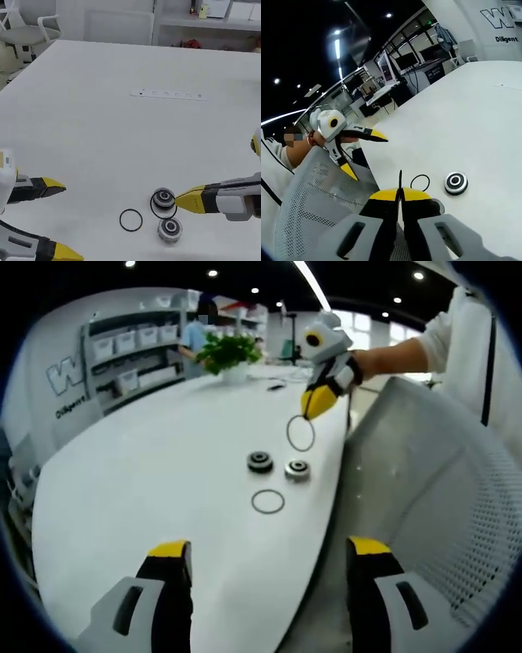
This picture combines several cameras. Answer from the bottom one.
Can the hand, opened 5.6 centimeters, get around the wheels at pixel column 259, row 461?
Yes
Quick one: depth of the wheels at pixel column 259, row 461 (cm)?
27.5 centimeters
